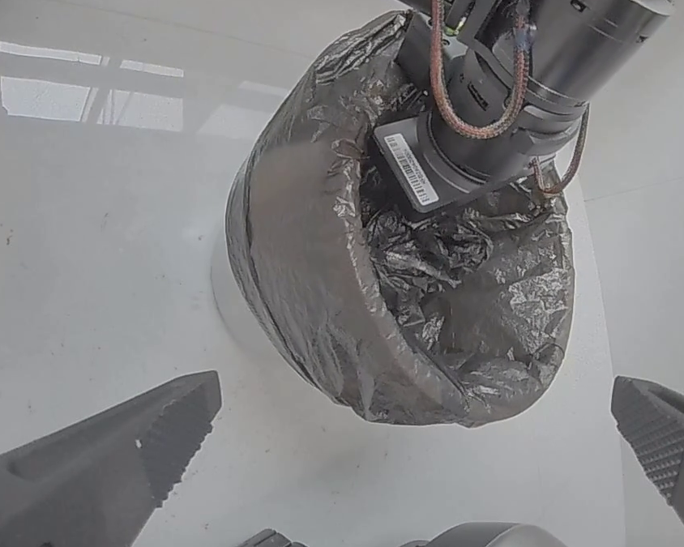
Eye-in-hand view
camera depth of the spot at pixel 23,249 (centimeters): 29.9
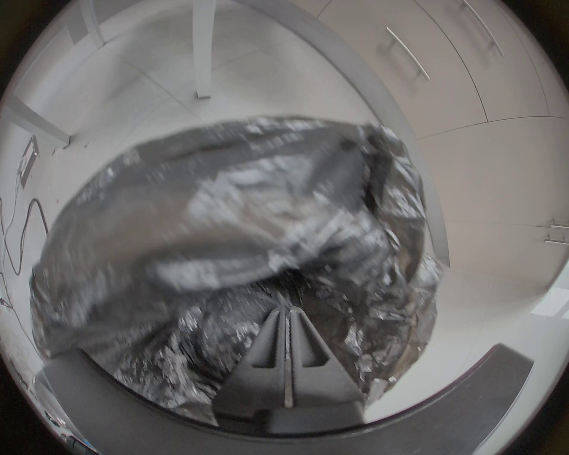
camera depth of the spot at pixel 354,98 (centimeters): 36.3
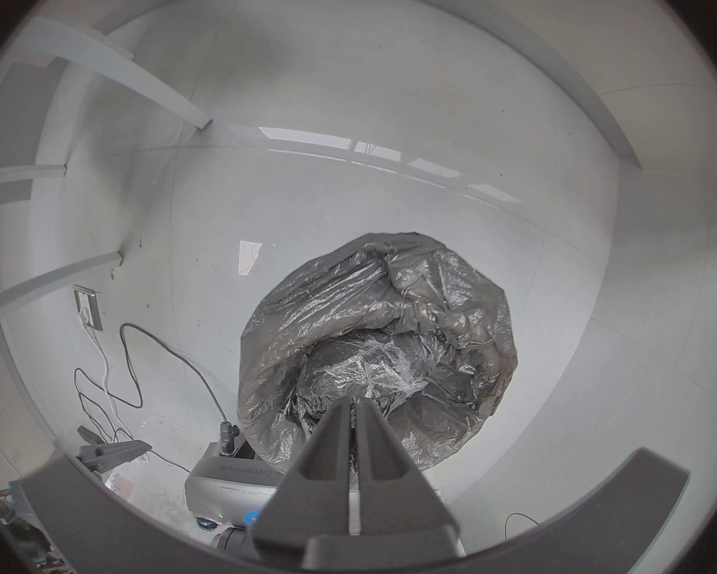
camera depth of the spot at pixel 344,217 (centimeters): 32.7
